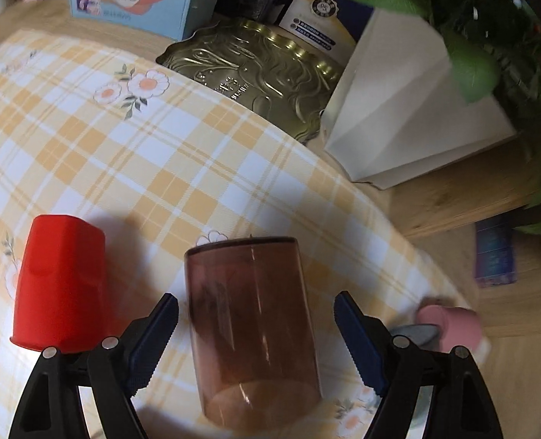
> What's the depth of point <249, 183> in this frame?
(A) 32.4 centimetres
(B) 57.6 centimetres
(C) 18.2 centimetres
(D) 10.2 centimetres
(C) 18.2 centimetres
> Along the camera's depth axis, how much farther is point <167, 219> than point <205, 323>?
(A) 10.1 centimetres
(B) 5.3 centimetres
(B) 5.3 centimetres
> Depth reading at point <82, 178>?
(A) 2.7 centimetres
(B) 5.9 centimetres
(C) 1.2 centimetres
(D) 12.9 centimetres
(D) 12.9 centimetres
> If I drew a straight line from point <403, 110> to point <167, 219>, how long would it be?
(A) 45.1 centimetres
(B) 19.2 centimetres
(C) 29.4 centimetres
(D) 12.6 centimetres
(B) 19.2 centimetres
> depth from camera for point <76, 186>
(A) 12.6 centimetres
(B) 22.8 centimetres
(A) 12.6 centimetres
